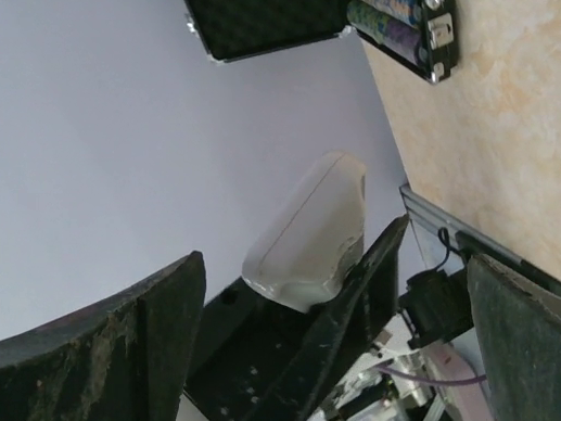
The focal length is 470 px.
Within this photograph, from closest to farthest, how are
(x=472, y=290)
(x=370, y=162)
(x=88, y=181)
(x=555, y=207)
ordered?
(x=472, y=290), (x=555, y=207), (x=88, y=181), (x=370, y=162)

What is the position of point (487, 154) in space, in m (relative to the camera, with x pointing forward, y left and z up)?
(0.499, -0.233, 0.063)

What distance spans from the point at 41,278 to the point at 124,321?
0.794m

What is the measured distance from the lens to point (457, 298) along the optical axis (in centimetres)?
55.8

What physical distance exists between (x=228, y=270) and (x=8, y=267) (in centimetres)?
33.6

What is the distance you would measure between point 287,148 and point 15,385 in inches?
29.70

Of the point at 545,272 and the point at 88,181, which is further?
the point at 88,181

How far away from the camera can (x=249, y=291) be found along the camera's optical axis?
22.2cm

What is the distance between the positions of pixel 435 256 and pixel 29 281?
678mm

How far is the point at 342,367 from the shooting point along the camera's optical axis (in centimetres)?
23.2

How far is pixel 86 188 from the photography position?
0.777m

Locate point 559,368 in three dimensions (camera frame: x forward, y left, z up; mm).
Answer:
(79, -51, -29)

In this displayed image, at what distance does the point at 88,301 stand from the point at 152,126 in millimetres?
313

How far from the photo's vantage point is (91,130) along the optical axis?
752 millimetres

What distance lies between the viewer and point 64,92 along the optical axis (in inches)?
28.74

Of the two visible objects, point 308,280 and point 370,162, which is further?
point 370,162

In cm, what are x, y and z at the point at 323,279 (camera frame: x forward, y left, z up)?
(17.1, -1.6, -2.5)

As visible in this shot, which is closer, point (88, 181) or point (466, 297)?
point (466, 297)

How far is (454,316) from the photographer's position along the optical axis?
544 millimetres

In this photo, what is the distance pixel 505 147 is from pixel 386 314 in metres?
0.302

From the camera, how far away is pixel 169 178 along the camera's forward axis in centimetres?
79.3

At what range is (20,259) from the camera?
0.794 meters

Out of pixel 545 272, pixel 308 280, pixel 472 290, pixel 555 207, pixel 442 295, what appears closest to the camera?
pixel 472 290
